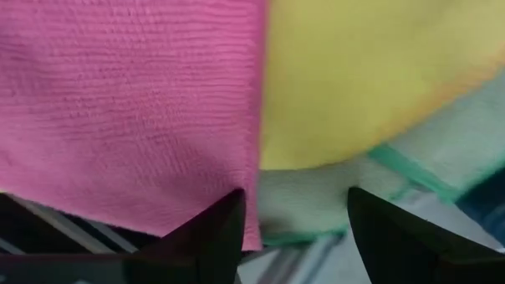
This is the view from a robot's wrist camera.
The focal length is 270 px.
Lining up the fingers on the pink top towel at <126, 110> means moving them 5.5 cm left and 3.9 cm up.
